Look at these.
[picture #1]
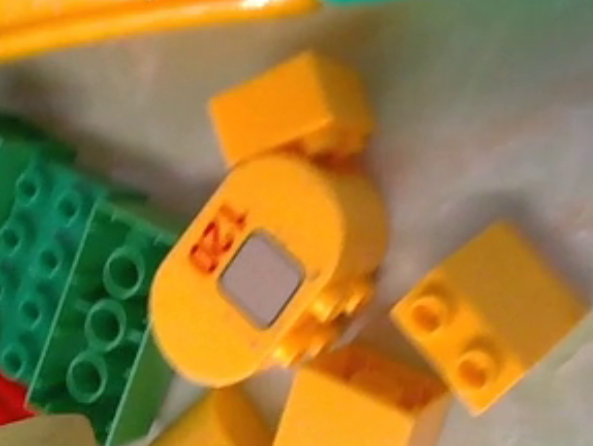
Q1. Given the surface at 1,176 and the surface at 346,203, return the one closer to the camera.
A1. surface at 346,203

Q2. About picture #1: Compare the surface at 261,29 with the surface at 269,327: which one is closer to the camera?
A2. surface at 269,327

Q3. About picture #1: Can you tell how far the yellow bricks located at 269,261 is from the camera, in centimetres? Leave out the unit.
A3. 20.5

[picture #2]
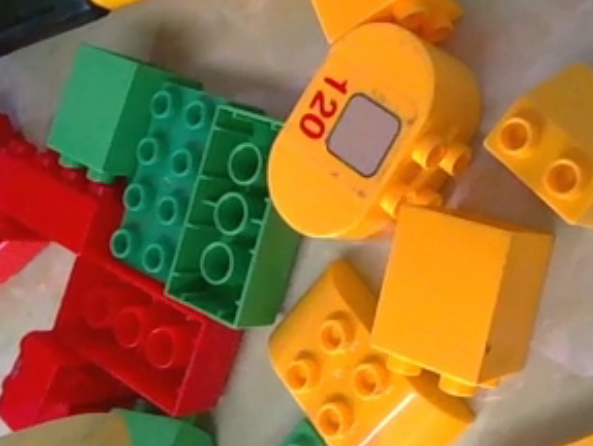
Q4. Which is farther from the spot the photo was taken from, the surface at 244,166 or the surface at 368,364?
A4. surface at 244,166

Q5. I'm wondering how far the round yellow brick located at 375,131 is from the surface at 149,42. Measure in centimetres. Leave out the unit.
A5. 13.4

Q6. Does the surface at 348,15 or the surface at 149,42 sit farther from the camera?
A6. surface at 149,42

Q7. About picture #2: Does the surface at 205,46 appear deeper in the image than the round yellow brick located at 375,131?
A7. Yes.

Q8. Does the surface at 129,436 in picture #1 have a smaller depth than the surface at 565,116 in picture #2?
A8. No.

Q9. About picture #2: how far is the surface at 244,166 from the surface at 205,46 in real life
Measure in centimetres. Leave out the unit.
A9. 6.2

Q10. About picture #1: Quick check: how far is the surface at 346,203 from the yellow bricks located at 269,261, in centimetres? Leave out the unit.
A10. 2.4

